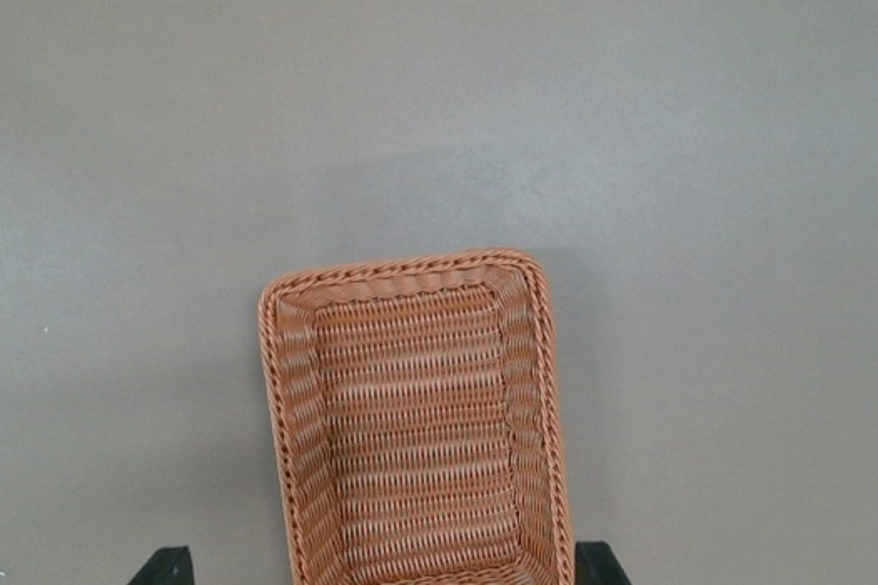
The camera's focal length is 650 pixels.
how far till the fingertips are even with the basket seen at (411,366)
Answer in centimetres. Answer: 44.0 cm
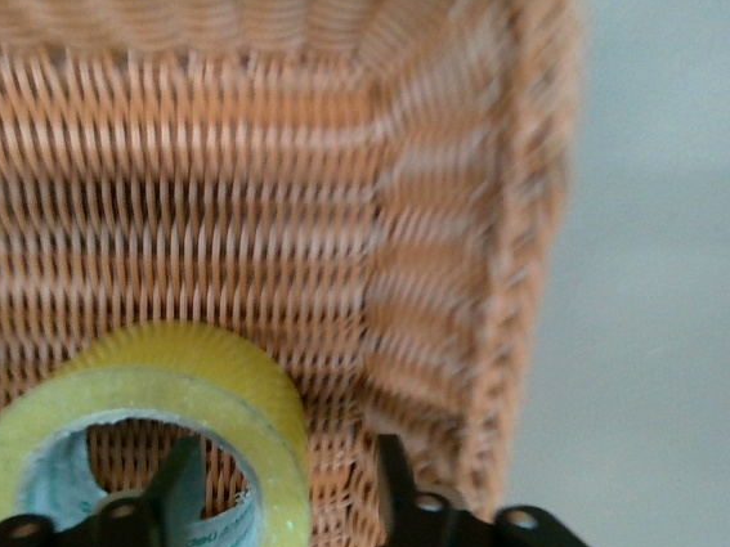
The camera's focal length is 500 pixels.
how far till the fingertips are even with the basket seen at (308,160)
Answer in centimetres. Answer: 2.5 cm
